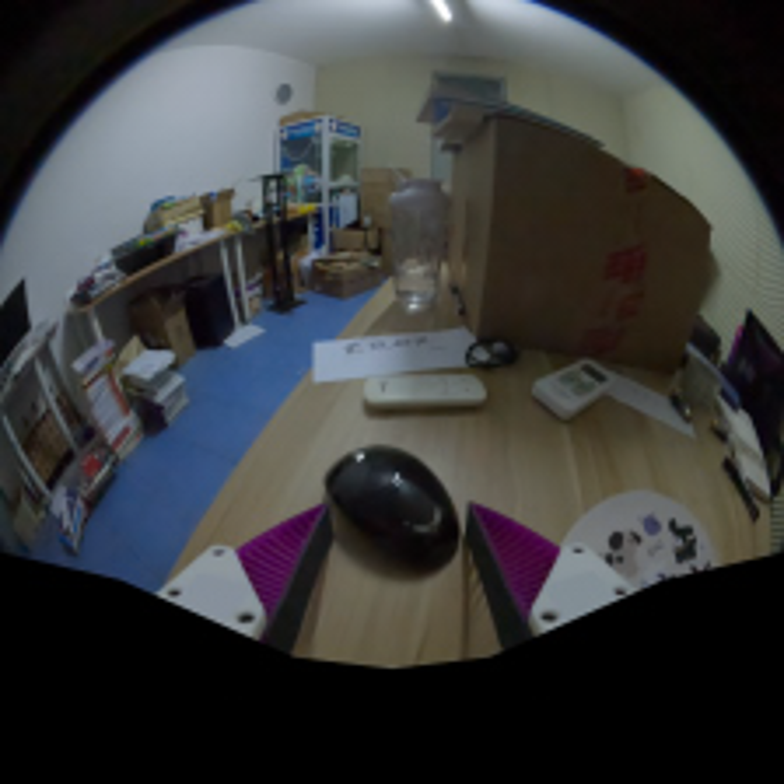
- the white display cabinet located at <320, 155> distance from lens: 2531 mm
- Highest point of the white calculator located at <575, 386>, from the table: 19 mm
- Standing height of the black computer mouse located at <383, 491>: 38 mm
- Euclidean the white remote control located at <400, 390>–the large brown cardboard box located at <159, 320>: 1962 mm
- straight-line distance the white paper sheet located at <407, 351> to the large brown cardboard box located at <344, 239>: 2922 mm
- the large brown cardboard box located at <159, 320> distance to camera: 1485 mm
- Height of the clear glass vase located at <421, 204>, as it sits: 207 mm
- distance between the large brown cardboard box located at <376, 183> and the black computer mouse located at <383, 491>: 3292 mm
